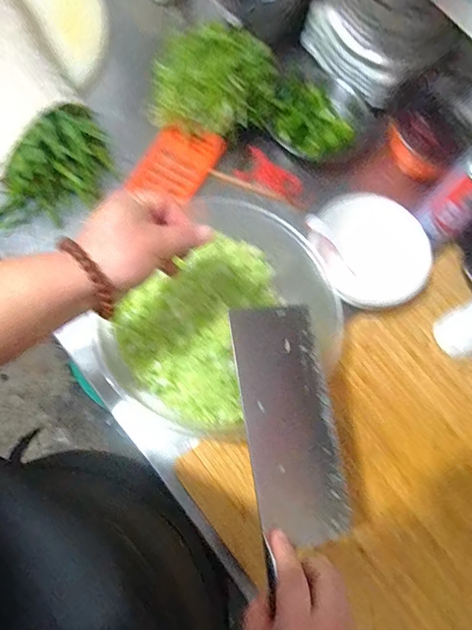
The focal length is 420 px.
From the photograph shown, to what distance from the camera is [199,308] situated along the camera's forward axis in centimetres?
49.8

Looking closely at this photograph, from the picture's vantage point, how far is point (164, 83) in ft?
2.18

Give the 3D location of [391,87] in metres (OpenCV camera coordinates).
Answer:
(0.234, -0.344, 0.743)

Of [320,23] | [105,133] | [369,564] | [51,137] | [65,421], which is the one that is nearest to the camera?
[369,564]

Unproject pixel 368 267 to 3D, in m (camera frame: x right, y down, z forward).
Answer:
(0.178, -0.060, 0.622)

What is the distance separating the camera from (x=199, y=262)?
21.41 inches

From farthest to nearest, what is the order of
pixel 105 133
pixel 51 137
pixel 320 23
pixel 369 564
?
1. pixel 320 23
2. pixel 105 133
3. pixel 51 137
4. pixel 369 564

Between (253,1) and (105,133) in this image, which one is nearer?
(105,133)

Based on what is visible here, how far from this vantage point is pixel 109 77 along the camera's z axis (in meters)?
0.75

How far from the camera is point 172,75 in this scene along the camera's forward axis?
66.2cm

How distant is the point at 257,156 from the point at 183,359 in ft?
1.25

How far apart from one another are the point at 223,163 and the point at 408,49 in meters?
0.31

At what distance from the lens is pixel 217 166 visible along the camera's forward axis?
70.5 centimetres

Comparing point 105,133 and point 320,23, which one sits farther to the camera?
point 320,23

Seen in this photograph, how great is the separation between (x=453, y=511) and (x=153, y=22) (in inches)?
36.21

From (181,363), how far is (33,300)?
219mm

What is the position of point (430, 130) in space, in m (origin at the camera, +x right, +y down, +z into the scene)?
(0.298, -0.279, 0.745)

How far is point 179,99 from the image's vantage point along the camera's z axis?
25.89 inches

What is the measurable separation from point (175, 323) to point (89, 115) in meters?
0.37

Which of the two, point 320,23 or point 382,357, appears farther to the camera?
point 320,23

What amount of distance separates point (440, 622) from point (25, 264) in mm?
607

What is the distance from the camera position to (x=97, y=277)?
0.34 meters

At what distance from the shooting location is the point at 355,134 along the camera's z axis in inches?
30.05
